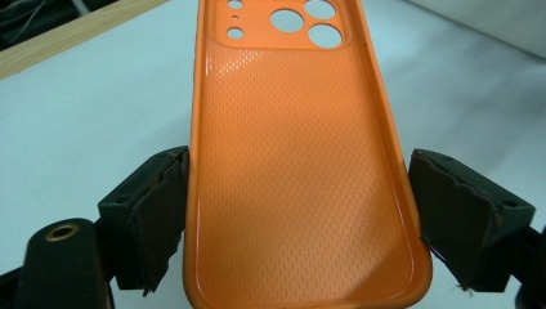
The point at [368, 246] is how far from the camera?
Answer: approximately 8.9 centimetres
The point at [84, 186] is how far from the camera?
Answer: approximately 21.6 centimetres
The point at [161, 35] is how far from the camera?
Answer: approximately 31.3 centimetres
